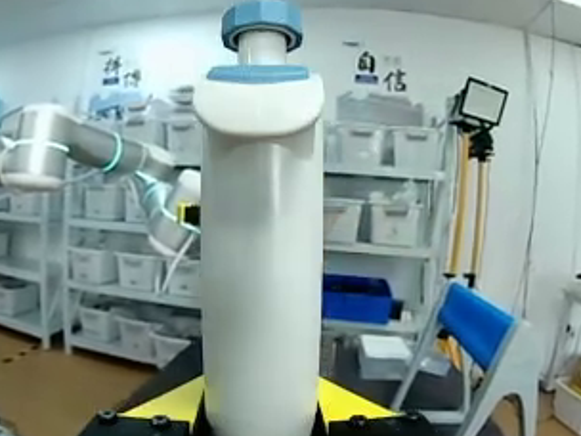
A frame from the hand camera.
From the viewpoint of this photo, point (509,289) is 257.0 centimeters away.
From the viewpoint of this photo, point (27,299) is 272.5 centimeters away.
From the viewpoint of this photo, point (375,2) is 257.3 centimeters away.
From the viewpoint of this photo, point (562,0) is 194.7 centimeters away.
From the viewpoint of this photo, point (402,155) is 214.2 centimeters away.
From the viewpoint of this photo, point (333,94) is 270.5 centimeters away.
